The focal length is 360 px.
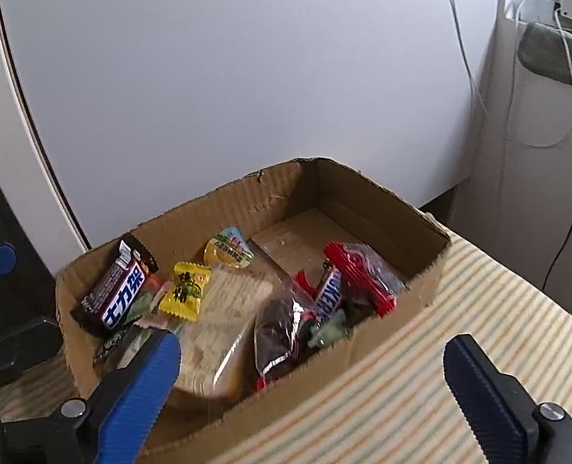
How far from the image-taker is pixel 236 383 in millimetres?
193

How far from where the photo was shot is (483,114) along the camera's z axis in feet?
1.72

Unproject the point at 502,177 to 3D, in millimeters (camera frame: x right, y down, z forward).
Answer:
(385, -100, 546)

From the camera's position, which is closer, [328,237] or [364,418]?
[364,418]

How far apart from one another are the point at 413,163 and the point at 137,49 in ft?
1.32

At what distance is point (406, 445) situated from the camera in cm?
18.2

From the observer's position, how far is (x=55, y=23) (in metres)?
0.17

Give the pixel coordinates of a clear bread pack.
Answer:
[225, 329]

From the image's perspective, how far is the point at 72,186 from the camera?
237mm

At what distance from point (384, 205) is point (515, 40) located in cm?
41.2

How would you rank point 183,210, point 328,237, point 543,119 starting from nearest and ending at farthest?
point 183,210 → point 328,237 → point 543,119

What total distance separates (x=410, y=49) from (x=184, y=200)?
1.007ft

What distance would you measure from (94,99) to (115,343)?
171 millimetres

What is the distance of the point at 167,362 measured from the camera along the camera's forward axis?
4.05 inches

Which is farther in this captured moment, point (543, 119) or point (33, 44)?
point (543, 119)

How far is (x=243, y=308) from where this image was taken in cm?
22.0

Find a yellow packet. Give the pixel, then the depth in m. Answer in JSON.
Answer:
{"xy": [186, 292], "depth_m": 0.231}

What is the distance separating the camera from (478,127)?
0.54 m

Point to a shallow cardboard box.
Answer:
(365, 346)

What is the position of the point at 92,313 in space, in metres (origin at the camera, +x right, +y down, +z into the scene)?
(-0.142, 0.058, 0.227)

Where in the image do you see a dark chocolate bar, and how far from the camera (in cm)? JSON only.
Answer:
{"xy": [122, 290], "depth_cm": 24.7}

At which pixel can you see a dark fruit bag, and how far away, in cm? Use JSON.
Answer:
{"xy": [279, 336], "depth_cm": 19.4}
